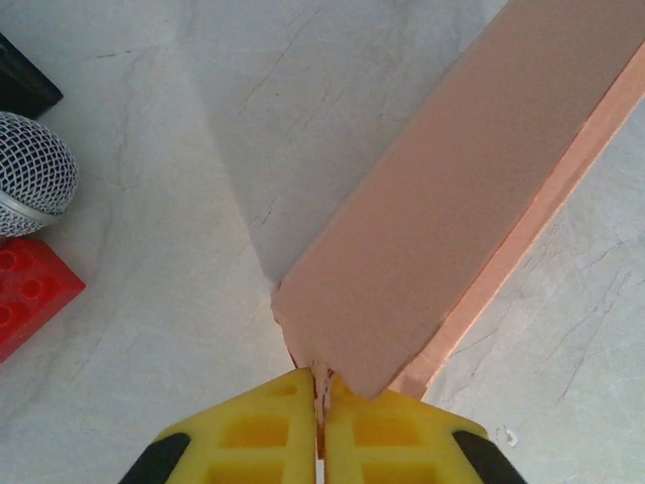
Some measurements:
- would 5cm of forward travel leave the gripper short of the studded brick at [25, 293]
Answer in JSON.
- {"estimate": true}
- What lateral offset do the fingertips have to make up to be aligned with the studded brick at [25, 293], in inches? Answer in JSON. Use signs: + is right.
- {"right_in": -4.9}
